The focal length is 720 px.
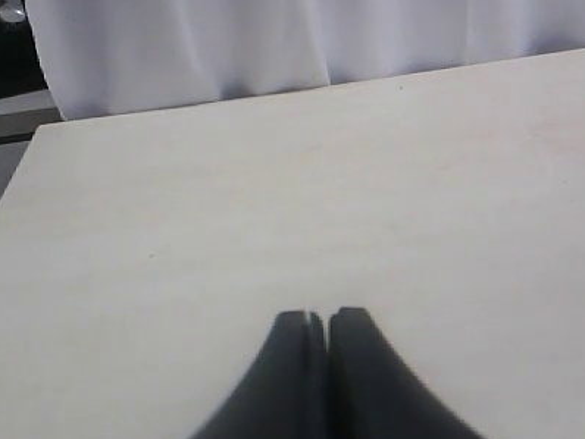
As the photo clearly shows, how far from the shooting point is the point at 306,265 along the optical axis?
0.455 m

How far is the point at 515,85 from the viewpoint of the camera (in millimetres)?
634

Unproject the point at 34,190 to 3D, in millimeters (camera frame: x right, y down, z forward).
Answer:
(-204, -24, 584)

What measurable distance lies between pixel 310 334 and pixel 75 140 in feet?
1.915

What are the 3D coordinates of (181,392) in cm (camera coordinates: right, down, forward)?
(-5.7, 8.9, 37.8)

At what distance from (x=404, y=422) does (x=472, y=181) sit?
44.9 centimetres

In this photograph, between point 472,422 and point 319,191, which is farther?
point 319,191

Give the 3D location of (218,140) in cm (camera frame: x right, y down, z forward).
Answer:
(-6.3, -6.8, 61.8)

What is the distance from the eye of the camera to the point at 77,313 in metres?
0.445

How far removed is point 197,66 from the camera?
66.1cm

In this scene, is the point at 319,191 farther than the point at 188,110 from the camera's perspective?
No

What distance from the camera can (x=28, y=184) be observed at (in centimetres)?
59.2

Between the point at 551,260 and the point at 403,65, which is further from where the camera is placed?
the point at 403,65

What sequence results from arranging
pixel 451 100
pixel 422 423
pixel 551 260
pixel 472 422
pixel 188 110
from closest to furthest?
pixel 422 423, pixel 472 422, pixel 551 260, pixel 451 100, pixel 188 110

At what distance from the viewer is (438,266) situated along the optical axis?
0.436 metres

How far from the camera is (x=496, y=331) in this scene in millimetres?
384

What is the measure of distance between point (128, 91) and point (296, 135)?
176 millimetres

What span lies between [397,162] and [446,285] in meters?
0.151

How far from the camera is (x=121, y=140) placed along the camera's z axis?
25.27 inches

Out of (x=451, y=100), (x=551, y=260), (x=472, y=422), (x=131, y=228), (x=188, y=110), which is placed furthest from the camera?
(x=188, y=110)

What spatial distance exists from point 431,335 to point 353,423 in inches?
12.38

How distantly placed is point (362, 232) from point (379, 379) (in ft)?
1.270

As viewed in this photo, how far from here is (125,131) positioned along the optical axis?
0.655 meters
